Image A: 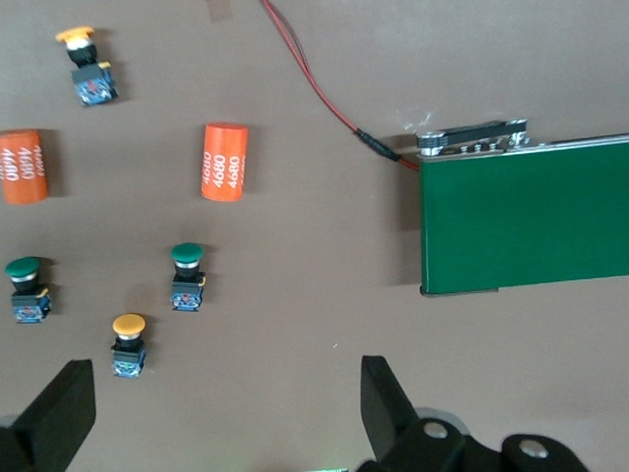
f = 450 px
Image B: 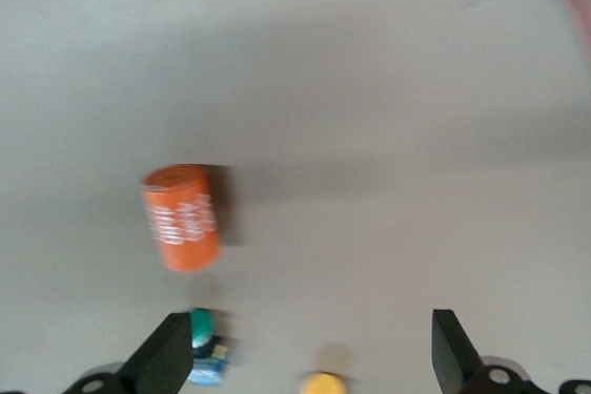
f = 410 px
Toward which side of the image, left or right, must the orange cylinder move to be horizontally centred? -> Right
